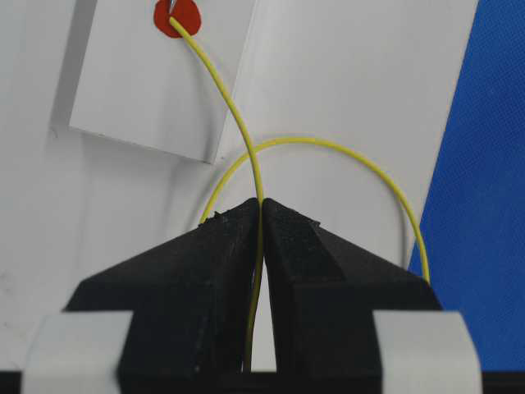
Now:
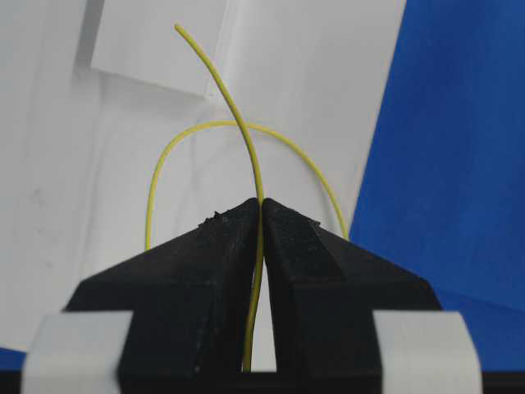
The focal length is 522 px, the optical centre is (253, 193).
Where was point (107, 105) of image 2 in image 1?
[89, 172]
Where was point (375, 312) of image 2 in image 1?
on the gripper
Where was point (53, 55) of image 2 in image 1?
[23, 112]
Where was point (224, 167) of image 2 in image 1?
hidden
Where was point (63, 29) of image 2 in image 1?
[35, 81]
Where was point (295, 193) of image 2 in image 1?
hidden
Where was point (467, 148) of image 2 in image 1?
out of view
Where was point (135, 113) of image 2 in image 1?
[125, 182]
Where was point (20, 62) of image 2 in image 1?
out of view
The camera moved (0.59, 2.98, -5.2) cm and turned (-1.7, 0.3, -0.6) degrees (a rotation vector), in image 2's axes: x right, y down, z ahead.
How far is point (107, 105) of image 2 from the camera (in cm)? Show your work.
Same point in image 1: (89, 172)
Lens distortion: small
With the camera's turn undone = (89, 172) rotated by (1.7, -0.3, 0.6) degrees = (86, 155)
Parallax in y = 155 - 105 = 50 px
Pixels from centre = 155 - 193 = -38 px
Depth = (focal length · move down - pixels from centre · move ahead) / parallax = (522 · 2.98 - (-38) · (-5.2)) / 50 = (1555.56 - 197.6) / 50 = 1357.96 / 50 = 27.2 cm
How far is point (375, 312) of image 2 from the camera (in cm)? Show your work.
Same point in image 1: it moves with the camera, so can't triangulate
Depth ≈ 7.0 cm
